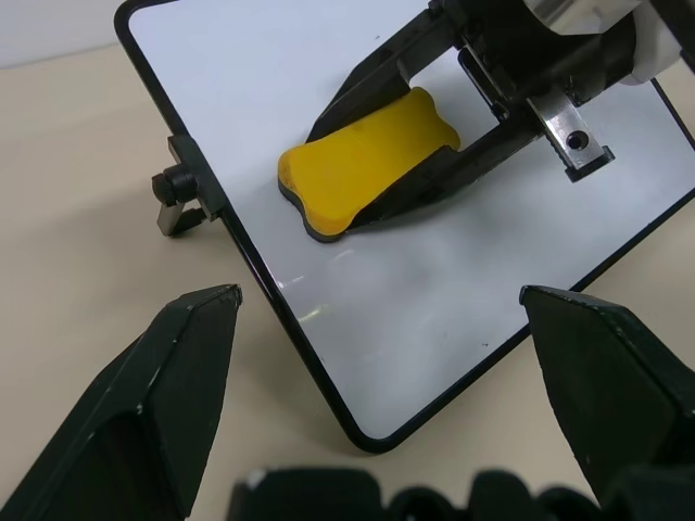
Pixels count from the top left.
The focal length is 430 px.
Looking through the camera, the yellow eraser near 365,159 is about 16 centimeters away.
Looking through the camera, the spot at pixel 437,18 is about 15 centimeters away.
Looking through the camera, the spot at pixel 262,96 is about 17 centimeters away.
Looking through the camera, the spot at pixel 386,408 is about 16 centimeters away.
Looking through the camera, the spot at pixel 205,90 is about 17 centimeters away.
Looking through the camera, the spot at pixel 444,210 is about 19 centimeters away.
